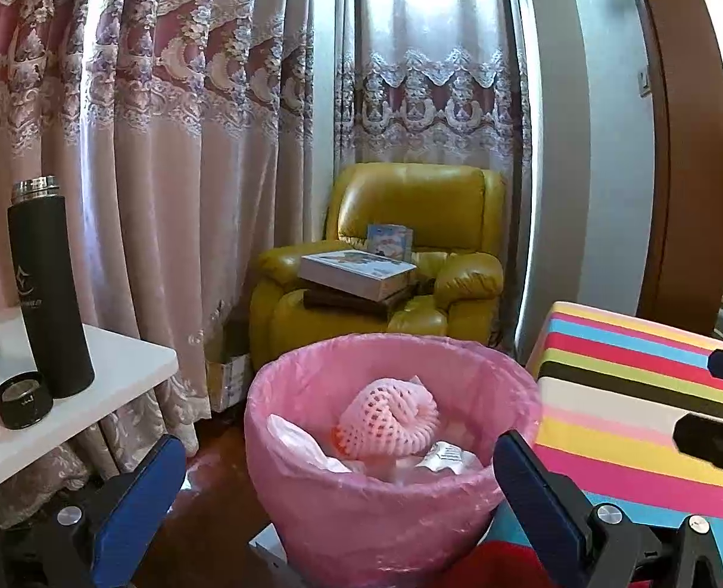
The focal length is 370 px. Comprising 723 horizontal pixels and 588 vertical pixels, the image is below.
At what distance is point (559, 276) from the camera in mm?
1573

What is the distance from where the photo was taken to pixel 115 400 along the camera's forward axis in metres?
0.29

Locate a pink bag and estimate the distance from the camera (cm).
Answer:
(374, 513), 17.9 cm

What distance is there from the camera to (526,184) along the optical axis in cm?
166.9

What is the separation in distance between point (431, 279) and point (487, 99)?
3.470 ft

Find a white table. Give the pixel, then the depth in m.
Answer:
[124, 370], 0.337 m

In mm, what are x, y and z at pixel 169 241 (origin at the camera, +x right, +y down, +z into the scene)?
(-564, -168, 976)

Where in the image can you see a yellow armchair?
(398, 263)

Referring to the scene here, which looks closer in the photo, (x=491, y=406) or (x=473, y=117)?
(x=491, y=406)

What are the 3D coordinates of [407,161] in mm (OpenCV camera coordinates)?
(256, -733, 1919)

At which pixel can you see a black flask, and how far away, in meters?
[50, 286], 0.249 meters

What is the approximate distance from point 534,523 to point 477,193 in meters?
1.67

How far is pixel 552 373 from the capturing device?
0.39 metres

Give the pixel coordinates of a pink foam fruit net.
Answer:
[389, 418]

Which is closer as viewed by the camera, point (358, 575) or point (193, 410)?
point (358, 575)

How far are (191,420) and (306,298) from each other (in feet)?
1.81

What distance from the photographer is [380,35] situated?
1.72 metres

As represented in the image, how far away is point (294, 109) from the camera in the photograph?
4.830 ft

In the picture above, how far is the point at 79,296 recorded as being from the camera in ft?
2.11

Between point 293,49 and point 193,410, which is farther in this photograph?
point 293,49

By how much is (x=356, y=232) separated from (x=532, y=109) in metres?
1.11

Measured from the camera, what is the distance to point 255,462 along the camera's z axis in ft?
0.73
